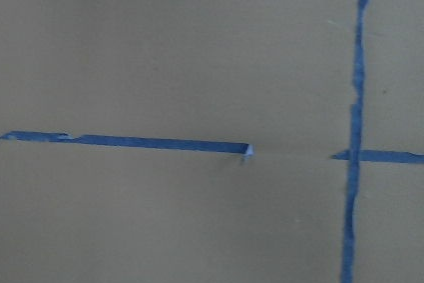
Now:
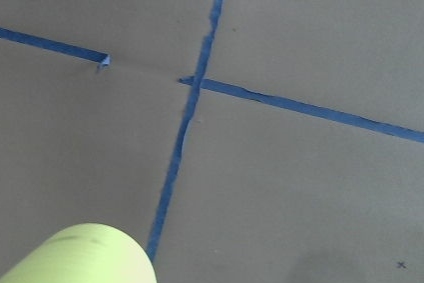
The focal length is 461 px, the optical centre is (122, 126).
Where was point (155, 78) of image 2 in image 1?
[305, 159]
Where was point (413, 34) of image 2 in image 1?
out of view
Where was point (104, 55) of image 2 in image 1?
[245, 145]
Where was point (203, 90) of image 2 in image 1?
[363, 163]
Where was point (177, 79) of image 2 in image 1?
[330, 156]
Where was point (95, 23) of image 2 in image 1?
[229, 114]
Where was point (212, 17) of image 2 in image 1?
[355, 83]
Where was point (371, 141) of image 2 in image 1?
out of view
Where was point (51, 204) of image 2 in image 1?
out of view
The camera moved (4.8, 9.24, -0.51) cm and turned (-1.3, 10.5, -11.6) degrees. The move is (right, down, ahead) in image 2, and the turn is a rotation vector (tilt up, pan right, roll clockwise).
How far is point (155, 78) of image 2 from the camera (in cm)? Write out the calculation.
Same point in image 1: (305, 159)
Lens distortion: small
Corrected for the turn = (305, 159) rotated by (1.3, -10.5, 11.6) degrees = (205, 173)
Shift in y = 173 − 78 = 95 px
Pixels from centre = 173 − 126 = 47 px
Depth = (focal length × move down − pixels from centre × move ahead) ÷ shift = (461 × 9.24 − 47 × (-0.51)) ÷ 95 = (4259.64 − (-23.97)) ÷ 95 = 4283.61 ÷ 95 = 45.1 cm
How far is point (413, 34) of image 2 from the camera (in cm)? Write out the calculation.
Same point in image 1: out of view, so can't triangulate
Depth ≈ 44.0 cm
